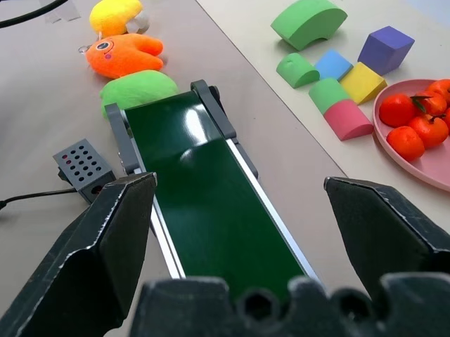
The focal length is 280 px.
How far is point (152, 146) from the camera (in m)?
0.261
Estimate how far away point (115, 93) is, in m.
0.327
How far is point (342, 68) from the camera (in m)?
0.397
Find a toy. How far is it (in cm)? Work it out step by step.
Position in the image: (116, 56)
Opposite edges: (88, 62), (162, 47)
Size in pixels = sqrt((162 - 88)^2 + (62 - 47)^2) = 76 px
Actual size ≈ 10.8 cm
Depth = focal length * actual size / size in pixels = 280 * 10.8 / 76 = 39.8 cm
